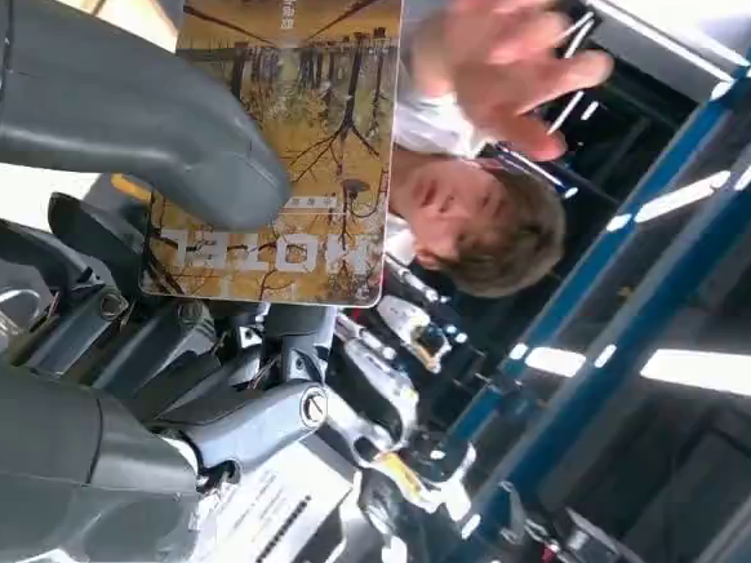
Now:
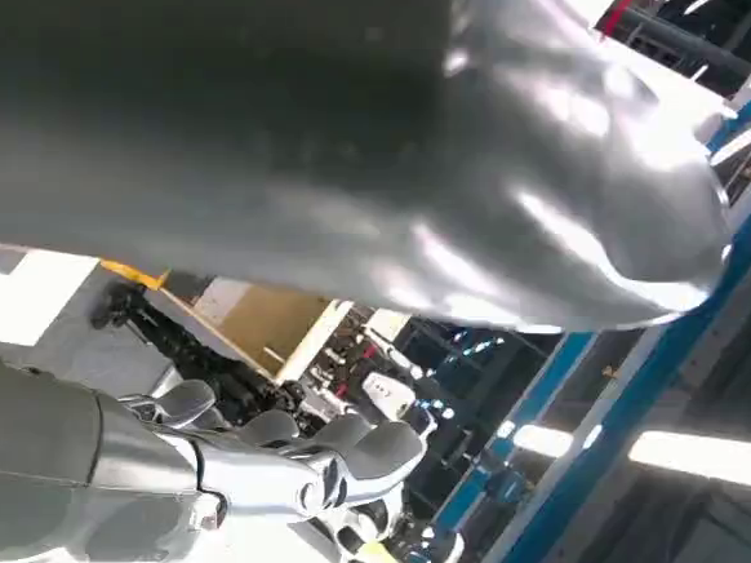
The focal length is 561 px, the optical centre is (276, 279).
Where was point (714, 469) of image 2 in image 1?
[725, 383]
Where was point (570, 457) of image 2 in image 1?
[582, 376]
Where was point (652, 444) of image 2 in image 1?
[664, 362]
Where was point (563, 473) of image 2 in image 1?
[574, 390]
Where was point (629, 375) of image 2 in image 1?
[645, 296]
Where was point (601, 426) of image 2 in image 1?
[614, 346]
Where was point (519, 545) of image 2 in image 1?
[529, 458]
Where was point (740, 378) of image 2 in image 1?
out of view
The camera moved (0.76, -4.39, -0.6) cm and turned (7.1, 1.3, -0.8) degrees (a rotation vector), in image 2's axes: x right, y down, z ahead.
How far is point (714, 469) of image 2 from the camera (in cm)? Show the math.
Same point in image 1: (725, 383)
Lens distortion: small
With the camera's turn undone = (725, 383) rotated by (-7.1, -1.3, 0.8) degrees = (716, 461)
Shift in y = 461 − 469 = -8 px, too small to triangulate
Estimated depth ≈ 245.3 cm
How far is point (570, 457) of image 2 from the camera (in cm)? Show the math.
Same point in image 1: (582, 376)
Lens distortion: small
With the camera's turn undone = (582, 376) rotated by (-7.1, -1.3, 0.8) degrees = (573, 452)
Shift in y = 452 − 457 = -5 px, too small to triangulate
Estimated depth ≈ 363.2 cm
